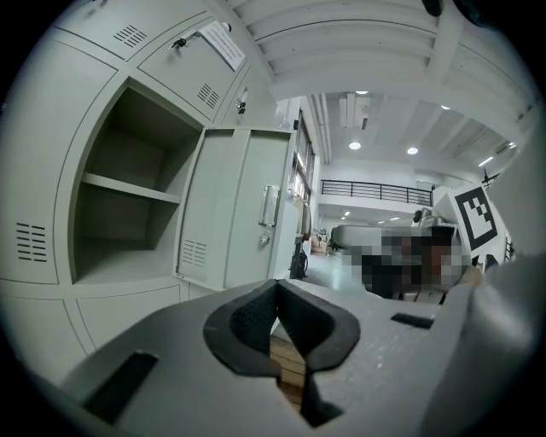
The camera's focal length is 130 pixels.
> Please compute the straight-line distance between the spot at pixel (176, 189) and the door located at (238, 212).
26.2 cm.
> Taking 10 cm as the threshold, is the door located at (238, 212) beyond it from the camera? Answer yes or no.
Yes.
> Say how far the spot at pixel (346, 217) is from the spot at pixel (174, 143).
730.3 cm.
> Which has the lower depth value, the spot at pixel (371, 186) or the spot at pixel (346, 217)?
The spot at pixel (371, 186).
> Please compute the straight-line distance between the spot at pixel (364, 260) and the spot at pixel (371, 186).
702.6 cm.
